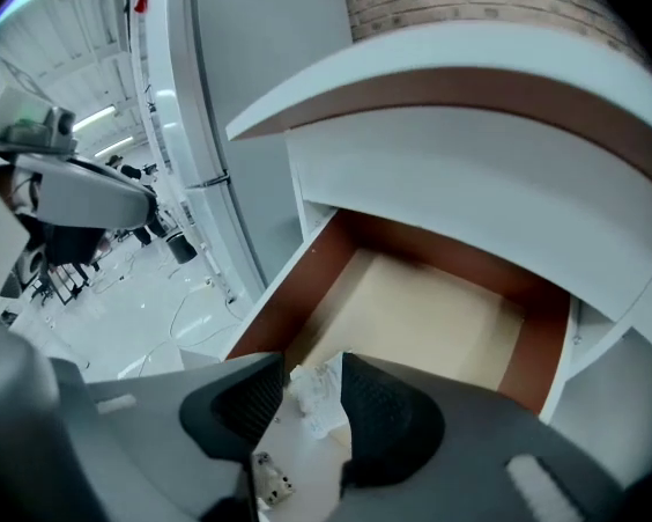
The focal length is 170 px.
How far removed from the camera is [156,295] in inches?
45.38

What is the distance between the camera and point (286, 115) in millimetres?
93

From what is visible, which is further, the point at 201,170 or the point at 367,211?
the point at 201,170

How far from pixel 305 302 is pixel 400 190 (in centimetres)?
19.0

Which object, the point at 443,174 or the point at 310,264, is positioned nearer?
the point at 443,174

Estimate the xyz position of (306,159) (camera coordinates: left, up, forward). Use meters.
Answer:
(0.018, 0.102, 0.161)

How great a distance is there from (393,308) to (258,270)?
0.33m

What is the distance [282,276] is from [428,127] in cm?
19.3

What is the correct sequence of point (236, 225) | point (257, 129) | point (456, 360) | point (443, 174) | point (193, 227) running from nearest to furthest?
point (443, 174) → point (257, 129) → point (456, 360) → point (236, 225) → point (193, 227)

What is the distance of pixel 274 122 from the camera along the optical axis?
106 mm

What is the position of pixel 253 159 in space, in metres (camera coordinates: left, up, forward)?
(0.146, 0.212, 0.317)

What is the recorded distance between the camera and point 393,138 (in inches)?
3.76

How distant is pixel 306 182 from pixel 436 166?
12.9cm

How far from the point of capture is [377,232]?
26.5 centimetres

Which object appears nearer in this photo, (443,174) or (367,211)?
(443,174)

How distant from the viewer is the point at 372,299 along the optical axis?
246mm

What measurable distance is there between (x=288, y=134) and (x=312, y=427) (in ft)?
1.09

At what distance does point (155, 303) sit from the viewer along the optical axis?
109.1 centimetres

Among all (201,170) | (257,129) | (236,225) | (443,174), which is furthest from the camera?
(236,225)

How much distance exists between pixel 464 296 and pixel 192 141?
472mm

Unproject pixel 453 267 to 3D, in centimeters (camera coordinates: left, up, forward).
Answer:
(-17.5, -0.8, 21.2)

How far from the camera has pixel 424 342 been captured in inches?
7.46

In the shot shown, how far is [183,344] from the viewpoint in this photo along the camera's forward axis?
0.81 meters
